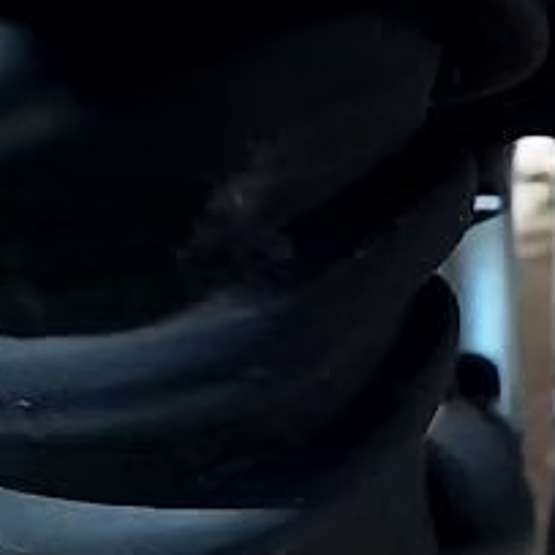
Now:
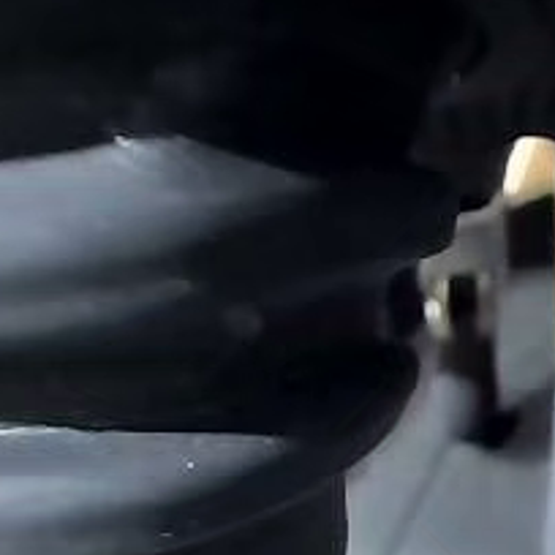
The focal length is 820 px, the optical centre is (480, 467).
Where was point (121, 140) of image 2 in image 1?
moved
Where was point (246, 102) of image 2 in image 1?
on the gripper
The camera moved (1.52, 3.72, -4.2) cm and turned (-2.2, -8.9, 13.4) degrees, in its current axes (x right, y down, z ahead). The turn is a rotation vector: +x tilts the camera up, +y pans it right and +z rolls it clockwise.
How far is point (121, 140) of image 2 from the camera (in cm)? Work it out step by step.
Same point in image 1: it moved, so can't triangulate
Depth by eye ≈ 4.5 cm
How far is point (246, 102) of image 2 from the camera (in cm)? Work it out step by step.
Same point in image 1: it moves with the camera, so can't triangulate
Depth by eye ≈ 4.6 cm
